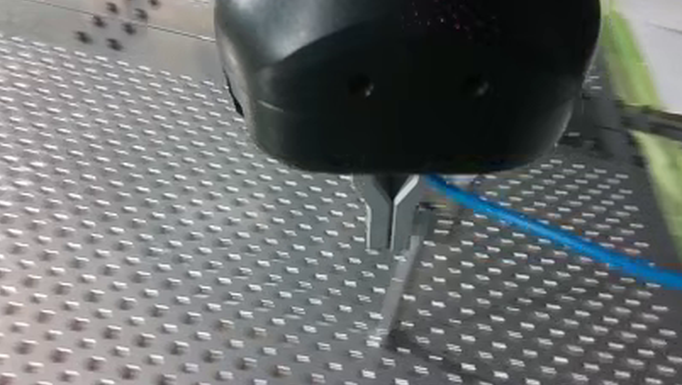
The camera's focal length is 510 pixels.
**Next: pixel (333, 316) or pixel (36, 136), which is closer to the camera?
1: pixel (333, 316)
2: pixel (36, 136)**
1

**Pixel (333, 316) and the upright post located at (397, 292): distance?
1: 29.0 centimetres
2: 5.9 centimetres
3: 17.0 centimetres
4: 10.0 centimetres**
2

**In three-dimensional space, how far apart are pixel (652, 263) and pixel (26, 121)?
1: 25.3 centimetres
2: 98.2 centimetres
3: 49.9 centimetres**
3

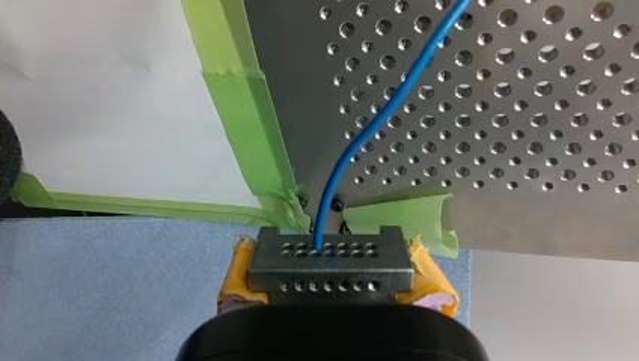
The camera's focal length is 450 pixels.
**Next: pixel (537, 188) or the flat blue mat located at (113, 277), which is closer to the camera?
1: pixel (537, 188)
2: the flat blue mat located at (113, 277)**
1

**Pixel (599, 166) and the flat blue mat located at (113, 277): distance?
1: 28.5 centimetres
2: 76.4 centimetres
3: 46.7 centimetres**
3

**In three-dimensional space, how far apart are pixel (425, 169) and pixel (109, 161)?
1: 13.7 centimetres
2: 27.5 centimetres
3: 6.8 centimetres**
2

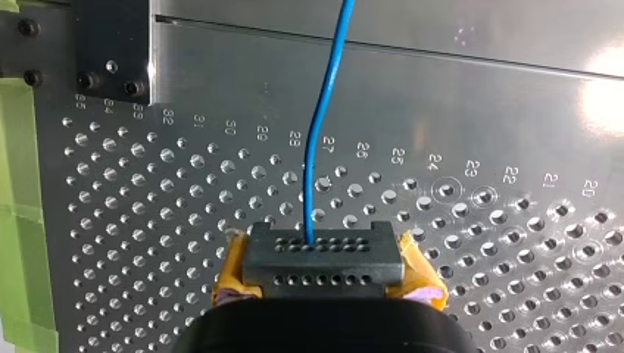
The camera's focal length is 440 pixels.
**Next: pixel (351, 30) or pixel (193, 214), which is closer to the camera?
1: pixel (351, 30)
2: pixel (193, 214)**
1

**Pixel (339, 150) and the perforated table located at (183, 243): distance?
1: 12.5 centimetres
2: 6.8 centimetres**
1

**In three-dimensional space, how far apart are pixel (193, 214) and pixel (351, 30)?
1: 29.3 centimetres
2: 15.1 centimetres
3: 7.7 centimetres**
2

